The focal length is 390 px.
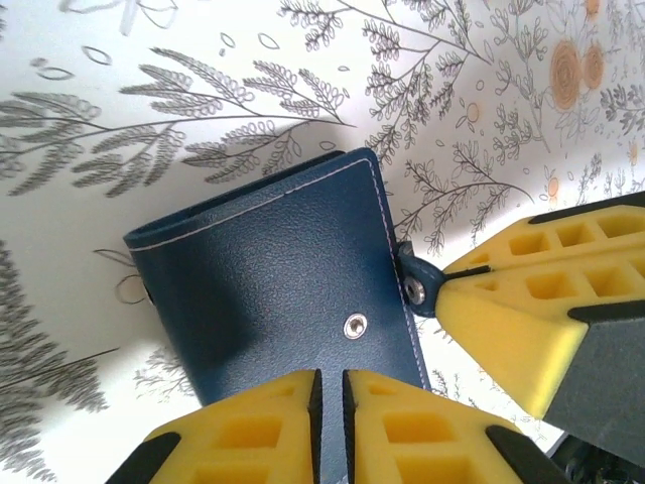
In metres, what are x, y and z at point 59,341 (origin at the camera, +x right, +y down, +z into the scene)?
(-0.065, 0.024, 0.095)

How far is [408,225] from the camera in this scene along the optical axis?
0.542ft

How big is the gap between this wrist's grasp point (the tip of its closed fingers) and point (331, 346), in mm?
28

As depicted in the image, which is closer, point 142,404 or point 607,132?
point 142,404

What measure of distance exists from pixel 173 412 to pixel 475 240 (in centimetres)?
15.3

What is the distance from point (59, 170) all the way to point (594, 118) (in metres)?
0.305

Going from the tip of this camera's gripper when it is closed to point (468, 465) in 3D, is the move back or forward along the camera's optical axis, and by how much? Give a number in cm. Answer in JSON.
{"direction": "back", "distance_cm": 3.7}

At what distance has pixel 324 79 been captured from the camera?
0.432 feet

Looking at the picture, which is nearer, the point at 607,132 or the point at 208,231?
the point at 208,231

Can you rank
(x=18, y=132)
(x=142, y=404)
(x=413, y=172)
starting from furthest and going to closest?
(x=413, y=172) → (x=142, y=404) → (x=18, y=132)

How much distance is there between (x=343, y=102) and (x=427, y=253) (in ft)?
0.251

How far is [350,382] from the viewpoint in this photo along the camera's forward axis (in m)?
0.082

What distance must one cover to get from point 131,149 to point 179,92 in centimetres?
2.0

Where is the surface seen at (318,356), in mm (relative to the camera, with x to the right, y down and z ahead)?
(-2, 35, 120)

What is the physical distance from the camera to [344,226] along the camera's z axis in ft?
0.384

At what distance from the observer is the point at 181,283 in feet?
0.315

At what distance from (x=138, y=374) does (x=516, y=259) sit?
0.111 m

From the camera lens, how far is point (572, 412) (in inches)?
3.92

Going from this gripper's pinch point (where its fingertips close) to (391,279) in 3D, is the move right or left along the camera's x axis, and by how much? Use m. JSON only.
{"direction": "right", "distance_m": 0.020}

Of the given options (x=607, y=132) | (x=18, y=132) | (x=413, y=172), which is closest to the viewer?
(x=18, y=132)

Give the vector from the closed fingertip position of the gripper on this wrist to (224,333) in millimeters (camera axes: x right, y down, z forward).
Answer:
(-29, -11, 9)

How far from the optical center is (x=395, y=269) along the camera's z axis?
13.0 centimetres

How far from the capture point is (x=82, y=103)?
9.2 centimetres

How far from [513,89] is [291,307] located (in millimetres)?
169

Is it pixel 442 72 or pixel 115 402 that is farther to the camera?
pixel 442 72

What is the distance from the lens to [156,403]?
111mm

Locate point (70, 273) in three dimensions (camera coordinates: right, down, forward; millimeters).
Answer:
(-63, 8, 95)
